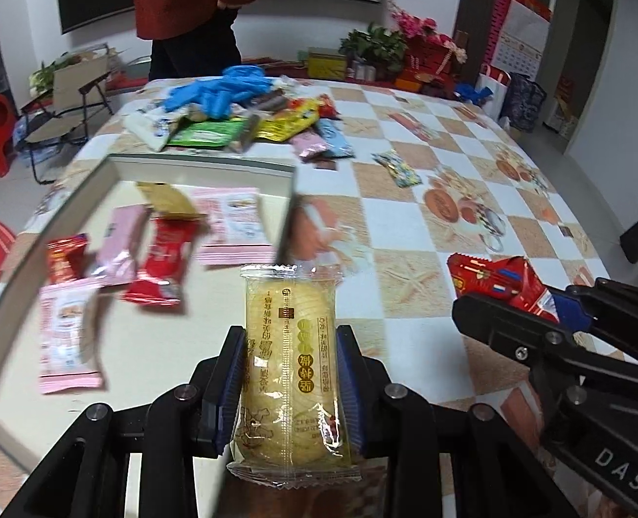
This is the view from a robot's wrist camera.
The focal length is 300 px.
can see the shallow grey tray ... Yes
distance camera to the spot at pixel [247, 405] ... 9.5 cm
d(the spot at pixel [365, 46], the spot at pixel [238, 268]) ... 133.3 cm
